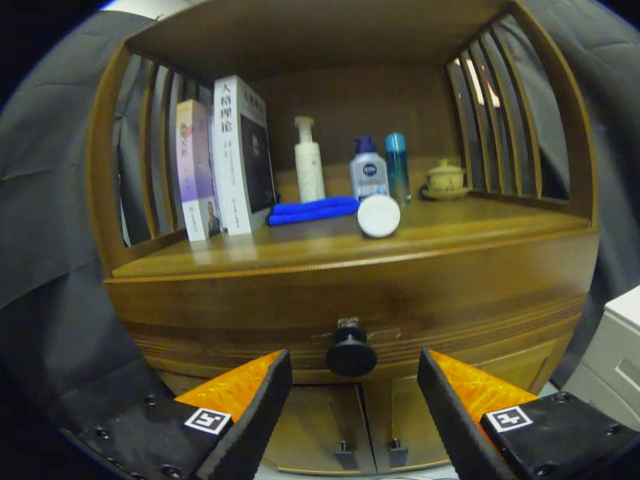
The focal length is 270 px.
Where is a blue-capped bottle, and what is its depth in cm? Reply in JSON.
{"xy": [369, 174], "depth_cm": 41.8}
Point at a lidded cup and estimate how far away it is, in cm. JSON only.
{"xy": [446, 178], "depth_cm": 43.8}
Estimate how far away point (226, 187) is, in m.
0.316
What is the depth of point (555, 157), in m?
0.750
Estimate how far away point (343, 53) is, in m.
0.390
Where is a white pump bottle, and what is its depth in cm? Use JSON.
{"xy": [308, 162], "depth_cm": 41.4}
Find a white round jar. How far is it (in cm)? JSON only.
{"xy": [378, 216], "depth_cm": 22.5}
